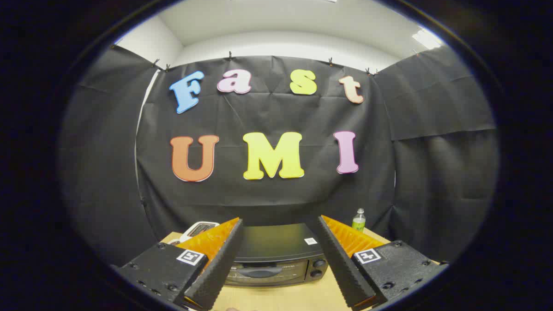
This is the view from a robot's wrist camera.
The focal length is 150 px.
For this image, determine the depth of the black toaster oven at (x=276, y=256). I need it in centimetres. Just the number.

30.4

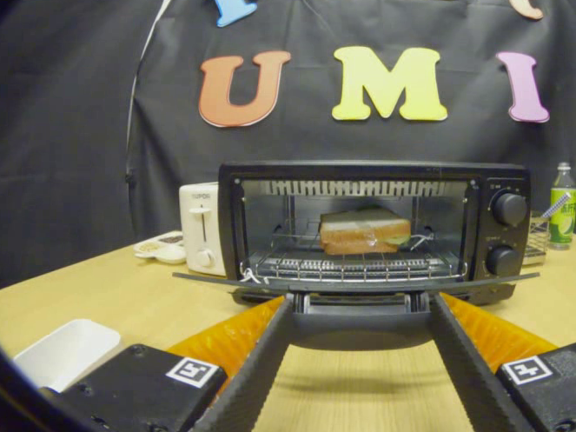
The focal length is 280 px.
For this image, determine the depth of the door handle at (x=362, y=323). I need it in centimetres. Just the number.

14.3

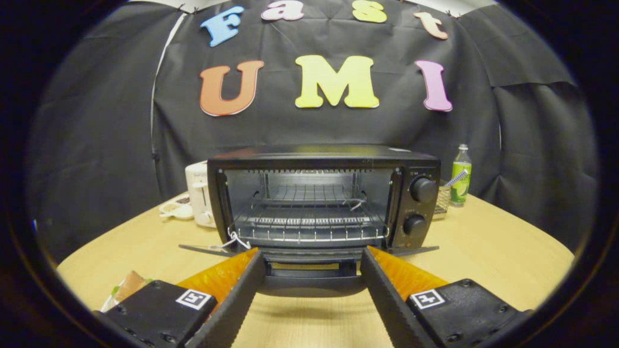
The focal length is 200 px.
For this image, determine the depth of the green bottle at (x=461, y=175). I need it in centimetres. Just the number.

36.7

